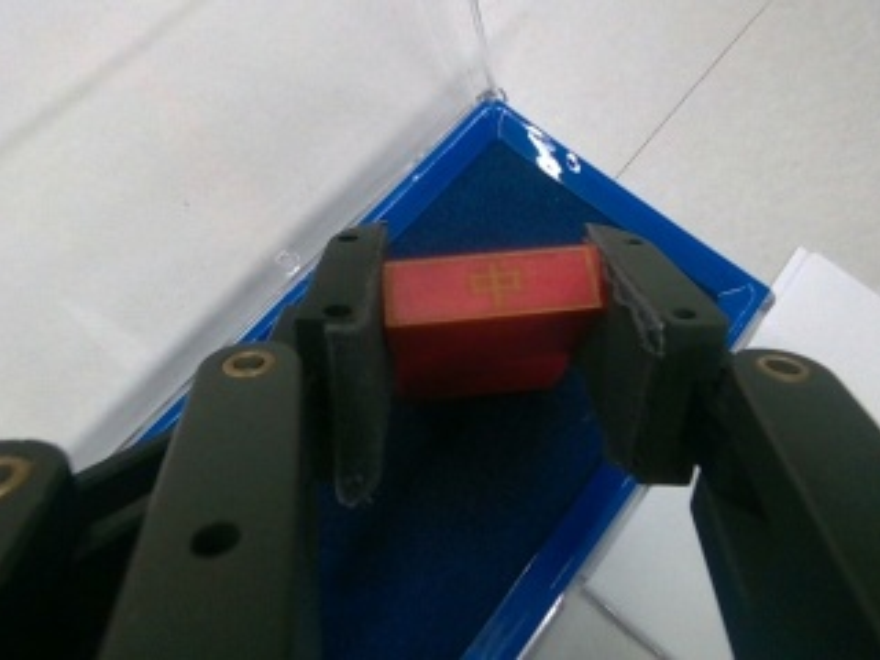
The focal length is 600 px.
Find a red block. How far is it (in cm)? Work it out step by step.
Position in the image: (493, 312)
Edges: (389, 331), (597, 314)
Span in pixels = sqrt((597 - 389)^2 + (331 - 314)^2) = 209 px
Real span: about 3.4 cm
Depth = focal length * real span / span in pixels = 600 * 3.4 / 209 = 9.8 cm
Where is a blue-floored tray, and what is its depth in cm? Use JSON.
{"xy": [452, 559], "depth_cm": 11.5}
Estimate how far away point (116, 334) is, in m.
0.14
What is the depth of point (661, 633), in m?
0.12
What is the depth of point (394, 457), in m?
0.12
